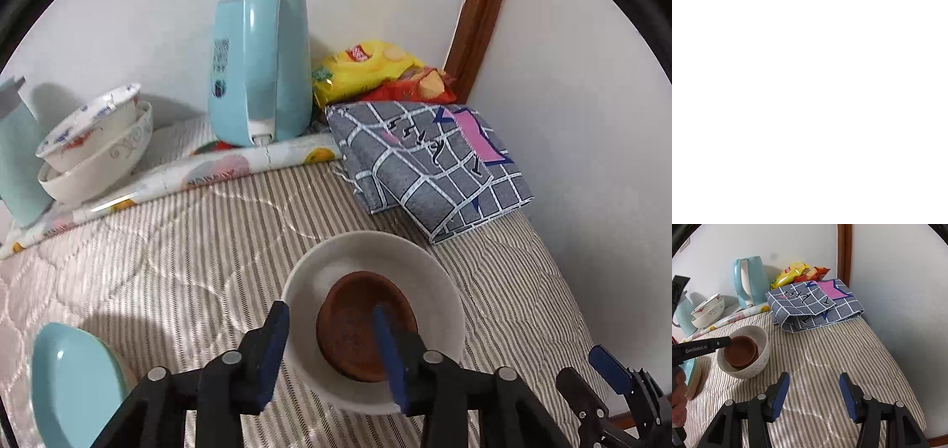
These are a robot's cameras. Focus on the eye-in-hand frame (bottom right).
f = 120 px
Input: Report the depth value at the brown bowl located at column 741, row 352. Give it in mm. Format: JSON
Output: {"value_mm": 206}
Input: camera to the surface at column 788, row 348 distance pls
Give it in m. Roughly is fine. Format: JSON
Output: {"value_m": 0.26}
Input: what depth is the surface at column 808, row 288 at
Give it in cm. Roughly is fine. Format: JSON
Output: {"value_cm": 35}
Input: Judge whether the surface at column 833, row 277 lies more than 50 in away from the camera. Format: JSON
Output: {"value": false}
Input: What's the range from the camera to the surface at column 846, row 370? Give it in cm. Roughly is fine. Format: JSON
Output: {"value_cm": 22}
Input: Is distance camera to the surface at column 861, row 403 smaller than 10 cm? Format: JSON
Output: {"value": true}
